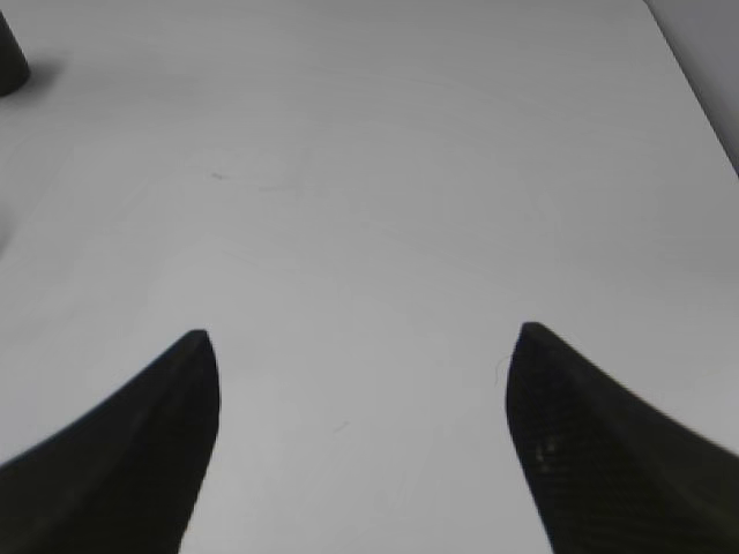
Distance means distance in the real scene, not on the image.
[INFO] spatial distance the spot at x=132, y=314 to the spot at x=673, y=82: 49.1 cm
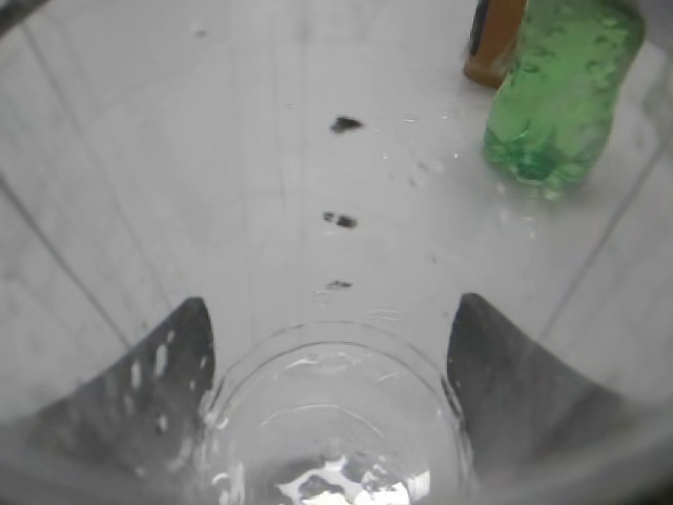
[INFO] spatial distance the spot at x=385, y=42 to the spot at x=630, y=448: 31.1 cm
